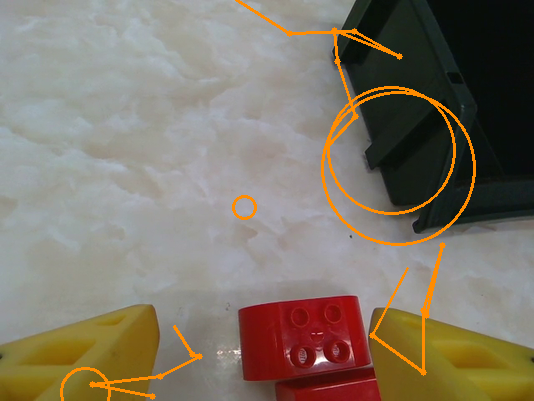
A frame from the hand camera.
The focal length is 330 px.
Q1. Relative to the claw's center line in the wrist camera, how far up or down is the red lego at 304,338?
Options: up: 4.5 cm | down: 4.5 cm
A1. down: 4.5 cm

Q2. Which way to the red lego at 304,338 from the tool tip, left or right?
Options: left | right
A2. right

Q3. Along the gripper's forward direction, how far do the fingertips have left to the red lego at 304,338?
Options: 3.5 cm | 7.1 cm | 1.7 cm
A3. 3.5 cm

